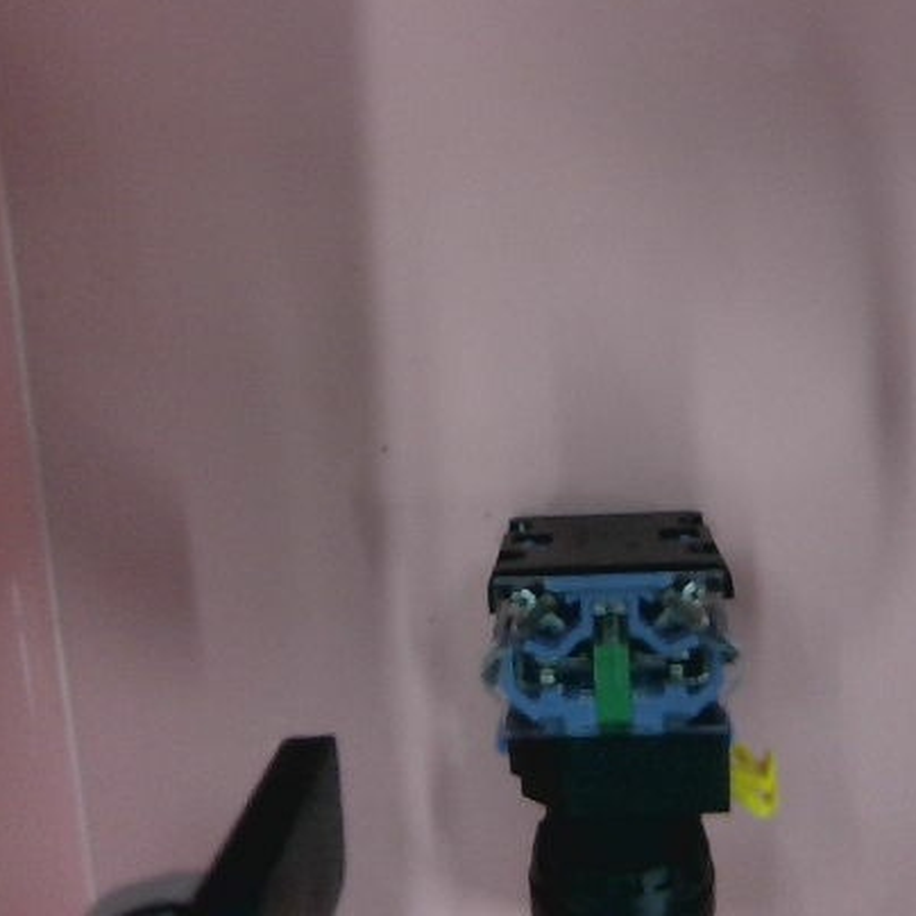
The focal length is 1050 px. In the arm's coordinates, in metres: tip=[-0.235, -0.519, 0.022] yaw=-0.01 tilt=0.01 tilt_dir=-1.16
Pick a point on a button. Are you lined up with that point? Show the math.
Button: at (672, 826)
Going straight down, the gripper lands at: (654, 754)
Gap right in the image ≈ 0.002 m
Gap up in the image ≈ -0.008 m
Image right, in the arm's axes = (cos(yaw), sin(yaw)) = (cos(-0.01), sin(-0.01)) = (1.000, -0.010)
Image up, in the arm's axes = (-sin(yaw), cos(yaw)) = (0.010, 1.000)
Move = gap right · image right + gap up · image up = 0.002 · (1.000, -0.010) + (-0.008) · (0.010, 1.000) = (0.002, -0.008) m
Goal = tip + move = (-0.235, -0.519) + (0.002, -0.008) = (-0.233, -0.527) m
Length of the move = √(0.002² + (-0.008)²) = 0.008 m
Lined up (within 0.02 m)? 0.008 < 0.02, so yes
